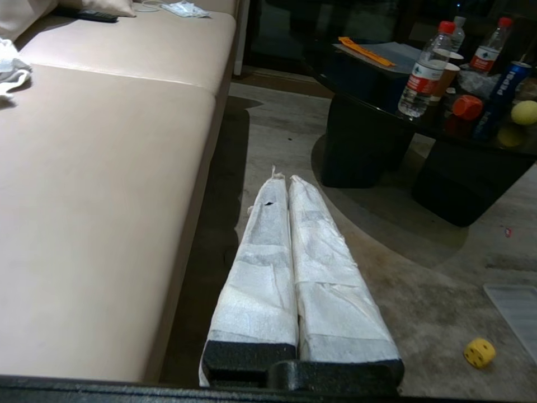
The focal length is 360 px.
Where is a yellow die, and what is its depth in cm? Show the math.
Location: (479, 353)
Opposite edges: (469, 363), (490, 342)
Apparent size = sqrt((490 - 469)**2 + (363 - 342)**2) = 30 px
Physical size ~ 7.3 cm
Depth = focal length * physical size / apparent size = 360 * 7.3 / 30 = 87.6 cm
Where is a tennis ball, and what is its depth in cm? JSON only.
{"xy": [526, 112], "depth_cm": 95.4}
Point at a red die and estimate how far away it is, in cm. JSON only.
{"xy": [467, 106], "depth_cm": 92.3}
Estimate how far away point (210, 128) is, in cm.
74.6
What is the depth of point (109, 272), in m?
0.394
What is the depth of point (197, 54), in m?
1.033
